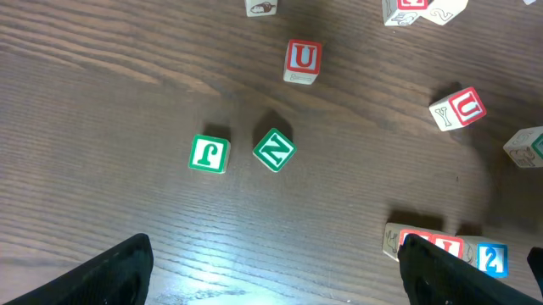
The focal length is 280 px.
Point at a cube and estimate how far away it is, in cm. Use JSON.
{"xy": [209, 152], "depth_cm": 23.9}
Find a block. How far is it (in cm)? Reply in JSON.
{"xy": [304, 51], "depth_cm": 25.0}
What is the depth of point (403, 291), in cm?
27.4
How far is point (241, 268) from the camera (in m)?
0.265
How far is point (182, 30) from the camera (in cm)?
27.6
